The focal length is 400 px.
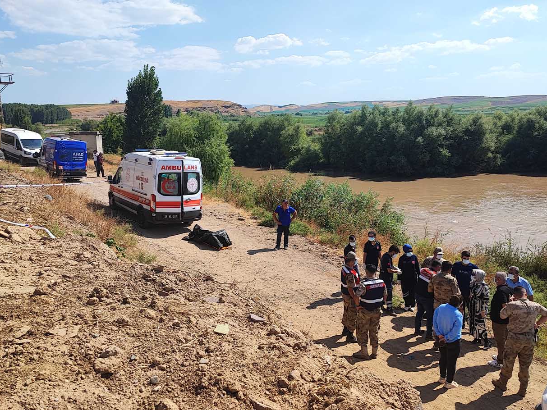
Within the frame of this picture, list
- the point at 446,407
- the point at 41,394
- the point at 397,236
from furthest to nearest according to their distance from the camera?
the point at 397,236 > the point at 446,407 > the point at 41,394

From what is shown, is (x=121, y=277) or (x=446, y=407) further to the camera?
(x=121, y=277)

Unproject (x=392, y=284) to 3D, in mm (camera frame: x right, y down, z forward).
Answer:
(2755, 1854, 9365)

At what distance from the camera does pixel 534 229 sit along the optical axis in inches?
816

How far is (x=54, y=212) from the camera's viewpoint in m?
11.0

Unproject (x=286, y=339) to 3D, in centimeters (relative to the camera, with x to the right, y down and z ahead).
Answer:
(18, 189, 565)

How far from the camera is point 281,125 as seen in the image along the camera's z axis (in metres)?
57.2

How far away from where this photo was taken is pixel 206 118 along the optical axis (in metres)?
29.8

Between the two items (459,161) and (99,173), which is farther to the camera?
(459,161)

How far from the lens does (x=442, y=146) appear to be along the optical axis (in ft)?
140

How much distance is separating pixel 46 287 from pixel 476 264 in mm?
11899

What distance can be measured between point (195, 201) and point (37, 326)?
8231 mm

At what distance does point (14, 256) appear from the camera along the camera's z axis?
7049mm

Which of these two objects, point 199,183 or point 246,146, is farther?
point 246,146

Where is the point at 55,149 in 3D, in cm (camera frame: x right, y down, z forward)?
(-1150, -291, 2092)

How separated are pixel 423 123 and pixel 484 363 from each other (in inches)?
1624

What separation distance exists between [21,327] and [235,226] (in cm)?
984

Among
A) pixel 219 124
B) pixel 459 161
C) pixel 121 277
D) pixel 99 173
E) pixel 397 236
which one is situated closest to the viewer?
pixel 121 277

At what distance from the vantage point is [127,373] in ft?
14.6

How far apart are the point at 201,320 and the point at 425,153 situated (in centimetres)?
4079

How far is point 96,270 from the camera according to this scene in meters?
7.23

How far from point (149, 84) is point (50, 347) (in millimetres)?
38059

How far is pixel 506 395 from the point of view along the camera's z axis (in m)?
5.91
